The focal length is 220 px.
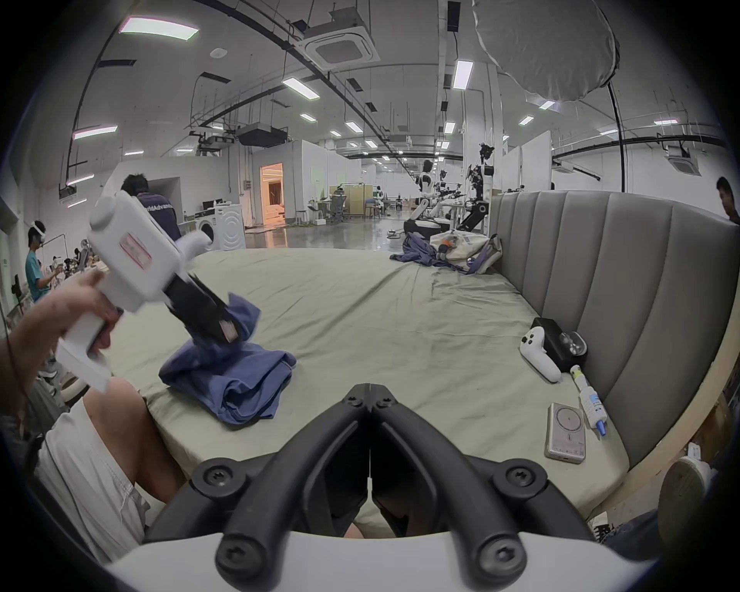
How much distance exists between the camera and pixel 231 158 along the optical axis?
18.810ft

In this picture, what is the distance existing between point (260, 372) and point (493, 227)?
3.484ft

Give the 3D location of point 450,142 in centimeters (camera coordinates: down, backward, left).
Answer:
(-505.9, -574.1, -264.9)

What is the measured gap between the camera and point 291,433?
9.38 inches

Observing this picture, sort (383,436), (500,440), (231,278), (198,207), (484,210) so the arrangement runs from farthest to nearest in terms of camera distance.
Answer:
1. (198,207)
2. (484,210)
3. (231,278)
4. (500,440)
5. (383,436)

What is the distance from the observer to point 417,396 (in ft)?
0.991

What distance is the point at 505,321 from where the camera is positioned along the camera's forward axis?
1.570 feet

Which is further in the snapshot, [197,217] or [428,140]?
[428,140]

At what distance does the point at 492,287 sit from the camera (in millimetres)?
672

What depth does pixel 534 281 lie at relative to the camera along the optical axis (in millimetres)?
538

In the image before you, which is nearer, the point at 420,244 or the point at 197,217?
the point at 420,244

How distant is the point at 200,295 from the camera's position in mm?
206

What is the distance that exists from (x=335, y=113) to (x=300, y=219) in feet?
12.740

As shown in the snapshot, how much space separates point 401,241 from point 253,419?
3.999 meters

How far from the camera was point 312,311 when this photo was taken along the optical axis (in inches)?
21.41

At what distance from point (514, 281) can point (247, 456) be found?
2.816 feet

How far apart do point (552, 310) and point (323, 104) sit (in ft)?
26.415

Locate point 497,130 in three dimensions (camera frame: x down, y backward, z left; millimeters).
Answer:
(-4376, -4045, -3374)

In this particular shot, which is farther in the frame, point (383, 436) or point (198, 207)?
point (198, 207)

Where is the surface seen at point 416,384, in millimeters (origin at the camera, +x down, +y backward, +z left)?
(139, -324, -73)

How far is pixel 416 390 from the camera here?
312 mm

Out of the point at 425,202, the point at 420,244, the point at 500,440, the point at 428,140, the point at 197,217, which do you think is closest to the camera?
the point at 500,440

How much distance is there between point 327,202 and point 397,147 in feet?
10.483
